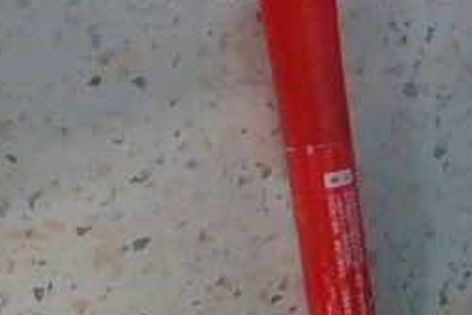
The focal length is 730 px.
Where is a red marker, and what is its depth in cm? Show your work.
Pixel: (339, 270)
Edge pixels: (306, 305), (371, 296)
Size in the image = √((371 − 306)² + (305 − 296)²) = 66 px
Real size ≈ 1.4 cm
Distance from the camera = focal length × real size / size in the image = 730 × 1.4 / 66 = 15.5 cm
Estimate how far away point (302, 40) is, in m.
0.143
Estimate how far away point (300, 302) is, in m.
0.164
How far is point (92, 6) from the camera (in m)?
0.134
